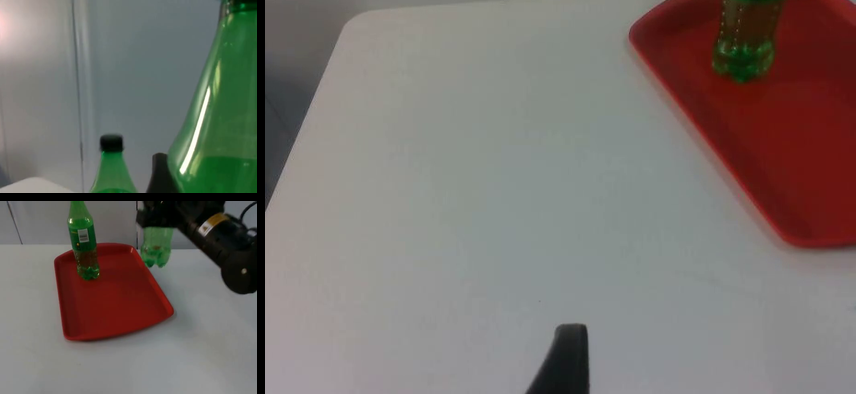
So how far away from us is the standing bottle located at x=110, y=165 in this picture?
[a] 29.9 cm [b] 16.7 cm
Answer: [a] 29.9 cm
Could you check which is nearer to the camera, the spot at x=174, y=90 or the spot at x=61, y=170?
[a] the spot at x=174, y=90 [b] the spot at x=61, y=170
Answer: [a] the spot at x=174, y=90
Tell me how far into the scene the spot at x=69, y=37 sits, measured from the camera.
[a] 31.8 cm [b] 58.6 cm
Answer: [b] 58.6 cm
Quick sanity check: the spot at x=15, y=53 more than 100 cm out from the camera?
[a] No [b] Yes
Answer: [a] No
